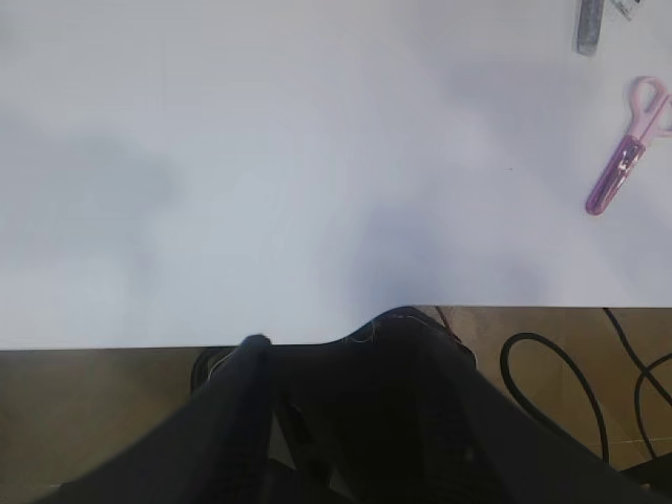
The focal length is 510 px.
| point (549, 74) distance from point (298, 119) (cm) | 20 |
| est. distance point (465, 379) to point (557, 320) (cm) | 144 |
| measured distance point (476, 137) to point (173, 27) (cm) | 21 |
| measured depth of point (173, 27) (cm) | 32 |
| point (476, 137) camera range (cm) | 37 |
